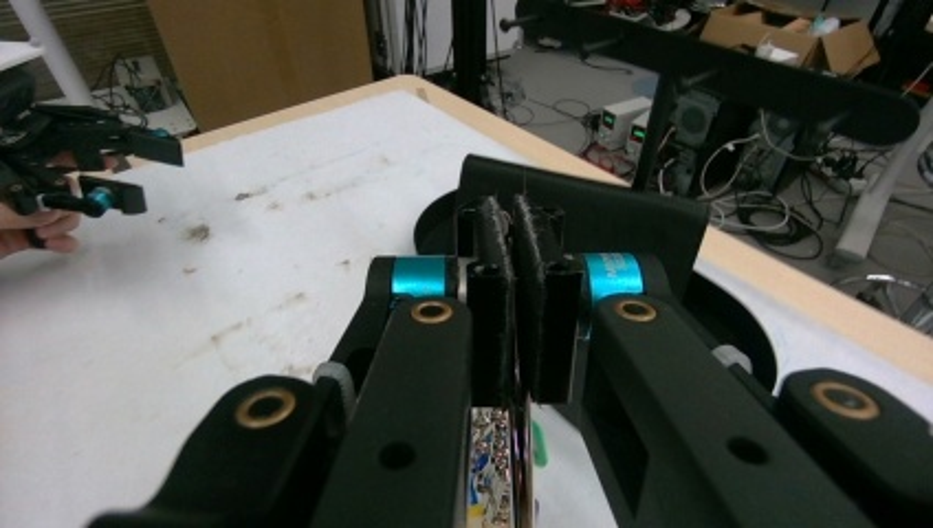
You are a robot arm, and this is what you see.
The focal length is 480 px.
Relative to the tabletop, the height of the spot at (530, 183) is 8.4 cm.
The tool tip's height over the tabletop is 20.2 cm.
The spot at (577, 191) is 8.7 cm above the tabletop.
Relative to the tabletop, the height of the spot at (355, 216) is 0.0 cm.
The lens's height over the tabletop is 28.2 cm.
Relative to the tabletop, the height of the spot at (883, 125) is 18.2 cm.
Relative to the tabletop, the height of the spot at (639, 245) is 6.4 cm.
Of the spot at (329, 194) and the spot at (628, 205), the spot at (329, 194) is lower.
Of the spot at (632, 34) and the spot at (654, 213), the spot at (632, 34) is higher.
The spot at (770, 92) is 18.2 cm above the tabletop.
